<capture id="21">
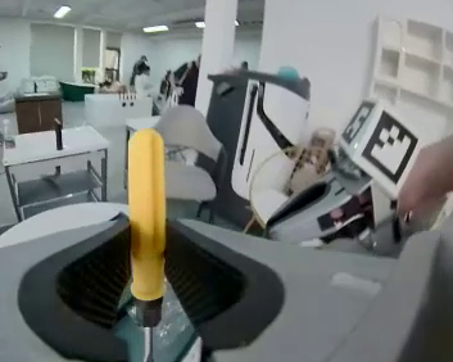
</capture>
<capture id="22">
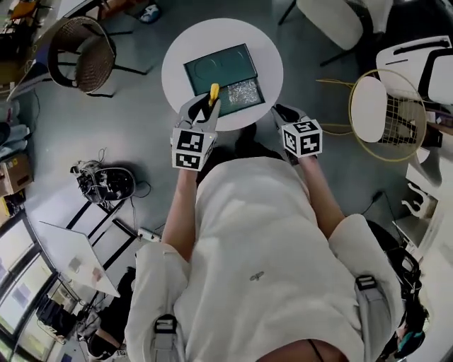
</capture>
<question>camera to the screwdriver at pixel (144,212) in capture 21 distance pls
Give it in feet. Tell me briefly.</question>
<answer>The depth is 0.3 ft.</answer>
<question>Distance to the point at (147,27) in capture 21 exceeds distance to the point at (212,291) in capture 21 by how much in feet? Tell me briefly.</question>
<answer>It's 11.4 ft farther away.</answer>
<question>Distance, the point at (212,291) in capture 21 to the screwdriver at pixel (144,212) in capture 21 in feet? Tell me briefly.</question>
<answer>~0.2 ft</answer>
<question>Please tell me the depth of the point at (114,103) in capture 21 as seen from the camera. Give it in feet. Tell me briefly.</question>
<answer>About 10.5 ft.</answer>
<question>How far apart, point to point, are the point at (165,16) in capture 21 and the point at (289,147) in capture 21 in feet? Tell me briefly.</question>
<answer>The distance is about 15.0 ft.</answer>
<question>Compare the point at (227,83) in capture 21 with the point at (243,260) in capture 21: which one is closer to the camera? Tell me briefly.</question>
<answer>the point at (243,260) in capture 21</answer>
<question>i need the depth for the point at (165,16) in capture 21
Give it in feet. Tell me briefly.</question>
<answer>It's roughly 11.2 ft from the lens.</answer>
